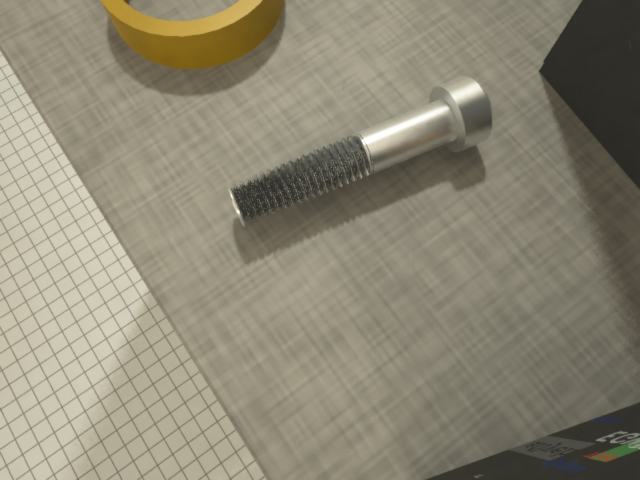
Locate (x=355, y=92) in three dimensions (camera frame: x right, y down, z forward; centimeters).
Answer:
(1.8, -7.4, 24.8)

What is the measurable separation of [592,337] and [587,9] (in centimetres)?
13.7

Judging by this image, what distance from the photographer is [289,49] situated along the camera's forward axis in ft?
0.842

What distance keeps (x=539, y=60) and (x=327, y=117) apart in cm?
11.3

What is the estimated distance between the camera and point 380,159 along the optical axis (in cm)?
21.3

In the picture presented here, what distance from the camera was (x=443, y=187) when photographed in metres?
0.232

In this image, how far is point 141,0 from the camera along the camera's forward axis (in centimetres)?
26.8

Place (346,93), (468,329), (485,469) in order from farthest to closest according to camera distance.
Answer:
1. (346,93)
2. (468,329)
3. (485,469)

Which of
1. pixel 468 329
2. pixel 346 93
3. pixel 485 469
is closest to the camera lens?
pixel 485 469

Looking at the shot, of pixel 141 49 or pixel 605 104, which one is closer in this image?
pixel 605 104

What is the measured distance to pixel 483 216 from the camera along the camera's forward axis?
227mm

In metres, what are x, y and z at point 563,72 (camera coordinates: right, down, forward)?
(0.116, -0.080, 0.236)

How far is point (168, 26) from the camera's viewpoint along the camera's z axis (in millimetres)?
233

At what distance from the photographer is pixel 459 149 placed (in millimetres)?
225

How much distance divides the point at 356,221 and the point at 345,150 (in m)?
0.034

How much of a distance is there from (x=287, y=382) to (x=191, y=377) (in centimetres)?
95.0

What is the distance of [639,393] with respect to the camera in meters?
0.203

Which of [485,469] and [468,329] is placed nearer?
[485,469]

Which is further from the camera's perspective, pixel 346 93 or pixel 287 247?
pixel 346 93

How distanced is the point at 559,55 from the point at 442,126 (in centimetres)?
7.2

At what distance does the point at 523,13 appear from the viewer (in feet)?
0.860

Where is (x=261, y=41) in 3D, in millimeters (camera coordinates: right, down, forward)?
(-30, -103, 258)

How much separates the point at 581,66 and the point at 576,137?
0.033 metres
